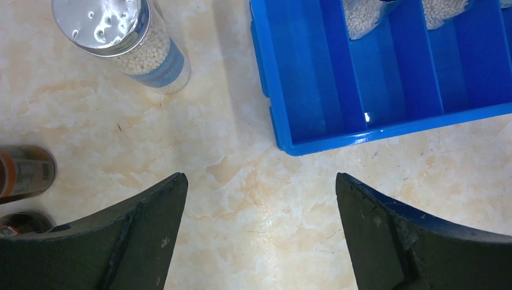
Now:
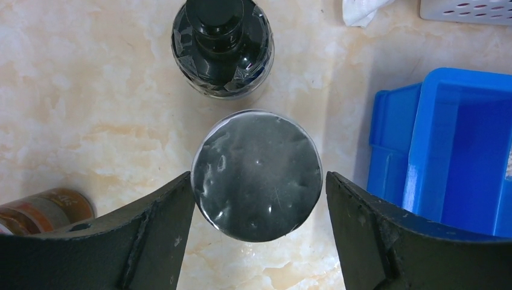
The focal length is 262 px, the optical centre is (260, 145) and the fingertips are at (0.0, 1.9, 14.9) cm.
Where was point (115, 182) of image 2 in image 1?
[64, 131]
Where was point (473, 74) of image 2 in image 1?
out of view
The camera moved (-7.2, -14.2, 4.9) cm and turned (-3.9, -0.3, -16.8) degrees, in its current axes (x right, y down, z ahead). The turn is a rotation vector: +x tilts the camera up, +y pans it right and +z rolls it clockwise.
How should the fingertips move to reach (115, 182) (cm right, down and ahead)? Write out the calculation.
In image 1: (64, 131)
Lens distortion: small
Corrected for the turn = (64, 131) rotated by (3.9, 0.3, 16.8) degrees = (79, 57)
Disparity in y = 57 - 182 = -125 px
Pixels from centre = 57 - 145 = -88 px
Depth = (focal length * move down - pixels from centre * move ahead) / disparity = (262 * (-14.2) - (-88) * 4.9) / (-125) = (-3720.4 - (-431.2)) / (-125) = -3289.2 / (-125) = 26.3 cm
Right of the camera: about -14.7 cm
Down from the camera: about 3.8 cm
From the fingertips = (right, down, depth) - fingertips = (-14.7, 3.8, 26.3) - (0.0, 1.9, 14.9) = (-14.7, 1.9, 11.4) cm
Between the fingers? no
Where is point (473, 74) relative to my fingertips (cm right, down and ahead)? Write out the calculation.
In image 1: out of view, so can't triangulate
Depth by eye: about 17.6 cm
Right of the camera: about 14.5 cm
Down from the camera: about -4.8 cm
From the fingertips = (right, down, depth) - fingertips = (14.5, -4.8, 17.6) - (0.0, 1.9, 14.9) = (14.5, -6.7, 2.7) cm
Between the fingers? no
